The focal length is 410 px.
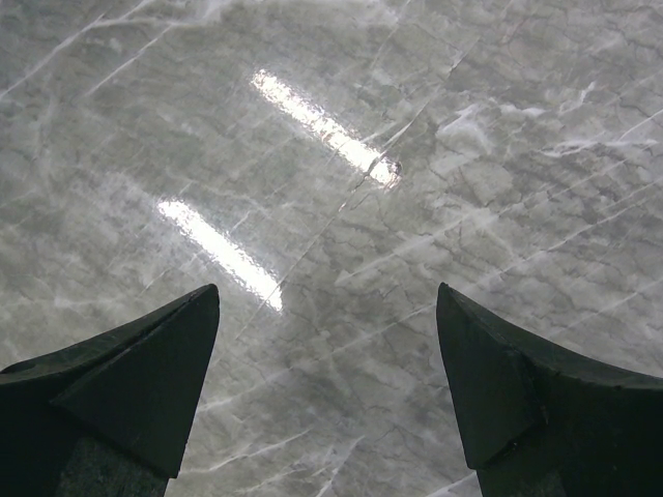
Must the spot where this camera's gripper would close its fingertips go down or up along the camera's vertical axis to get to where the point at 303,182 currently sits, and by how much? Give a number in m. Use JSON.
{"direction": "up", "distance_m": 0.049}

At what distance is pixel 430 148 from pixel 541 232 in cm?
6.2

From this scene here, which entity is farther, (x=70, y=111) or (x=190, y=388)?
(x=70, y=111)

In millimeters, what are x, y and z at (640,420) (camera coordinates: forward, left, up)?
(48, -36, -21)

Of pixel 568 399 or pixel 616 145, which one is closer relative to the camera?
pixel 568 399

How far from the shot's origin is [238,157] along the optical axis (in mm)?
199

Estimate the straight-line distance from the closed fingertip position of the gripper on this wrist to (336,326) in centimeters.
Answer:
4.7

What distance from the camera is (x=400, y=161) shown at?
18.8 centimetres

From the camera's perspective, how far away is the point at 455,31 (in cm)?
18.5

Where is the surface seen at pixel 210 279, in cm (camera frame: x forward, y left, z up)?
(20.1, 6.3, -1.6)

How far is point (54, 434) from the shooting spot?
2.57 inches

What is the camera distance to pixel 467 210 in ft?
0.60

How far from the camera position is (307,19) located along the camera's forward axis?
7.66 inches

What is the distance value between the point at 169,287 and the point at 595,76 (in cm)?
22.1

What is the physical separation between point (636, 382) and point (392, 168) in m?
0.14

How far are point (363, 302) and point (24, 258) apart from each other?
183mm

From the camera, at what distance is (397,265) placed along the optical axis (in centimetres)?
18.8

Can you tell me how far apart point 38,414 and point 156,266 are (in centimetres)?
15.1

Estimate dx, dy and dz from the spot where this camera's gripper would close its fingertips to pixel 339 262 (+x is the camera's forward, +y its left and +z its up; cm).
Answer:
(4.3, -0.5, 1.1)

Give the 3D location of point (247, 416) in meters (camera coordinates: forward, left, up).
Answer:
(0.198, 0.045, -0.083)

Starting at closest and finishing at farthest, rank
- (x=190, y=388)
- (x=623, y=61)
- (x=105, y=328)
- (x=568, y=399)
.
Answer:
(x=568, y=399) < (x=190, y=388) < (x=623, y=61) < (x=105, y=328)

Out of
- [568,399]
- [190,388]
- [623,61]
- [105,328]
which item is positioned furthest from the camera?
[105,328]

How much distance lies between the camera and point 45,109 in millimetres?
215

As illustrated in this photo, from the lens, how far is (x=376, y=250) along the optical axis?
0.622 feet

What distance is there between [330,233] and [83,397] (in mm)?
131

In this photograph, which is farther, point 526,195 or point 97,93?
point 97,93

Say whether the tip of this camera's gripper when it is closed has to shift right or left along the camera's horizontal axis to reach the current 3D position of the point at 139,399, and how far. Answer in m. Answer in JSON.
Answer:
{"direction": "left", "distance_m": 0.040}
